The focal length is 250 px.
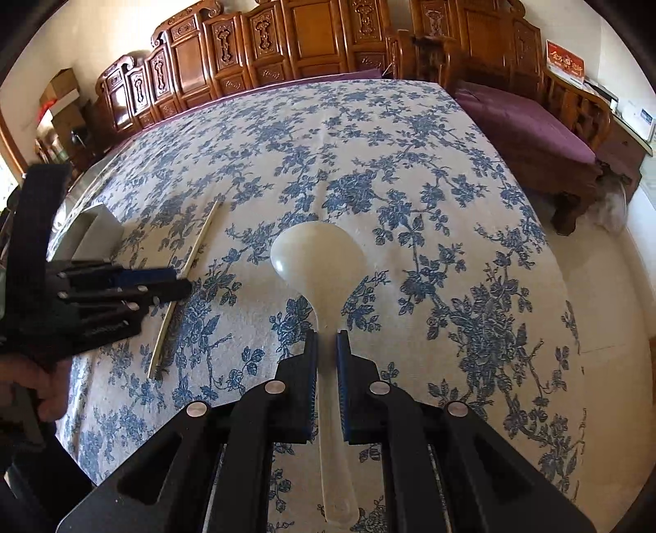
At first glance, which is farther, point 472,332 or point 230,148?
point 230,148

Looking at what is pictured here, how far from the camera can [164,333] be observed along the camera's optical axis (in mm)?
178

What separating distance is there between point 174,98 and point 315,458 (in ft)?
5.657

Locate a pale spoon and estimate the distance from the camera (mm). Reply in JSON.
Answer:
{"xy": [318, 254], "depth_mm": 123}

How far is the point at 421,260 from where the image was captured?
0.181 metres

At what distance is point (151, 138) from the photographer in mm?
520

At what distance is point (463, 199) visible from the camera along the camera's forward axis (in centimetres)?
21.0

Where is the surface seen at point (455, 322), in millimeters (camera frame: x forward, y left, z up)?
(152, -86, -30)

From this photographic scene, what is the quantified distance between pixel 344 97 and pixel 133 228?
0.428 m

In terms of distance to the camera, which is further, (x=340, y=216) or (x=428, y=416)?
(x=340, y=216)

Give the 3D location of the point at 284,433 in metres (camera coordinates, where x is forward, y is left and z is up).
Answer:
(0.063, 0.012, -0.046)

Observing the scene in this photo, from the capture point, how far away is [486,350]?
13.7cm

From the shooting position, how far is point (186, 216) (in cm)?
25.7

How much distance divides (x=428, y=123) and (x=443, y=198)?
0.183m

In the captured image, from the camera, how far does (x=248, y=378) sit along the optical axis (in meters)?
0.152

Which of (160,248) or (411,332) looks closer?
(411,332)

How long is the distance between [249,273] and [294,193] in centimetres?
9.9

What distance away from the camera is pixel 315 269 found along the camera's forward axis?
4.74 inches
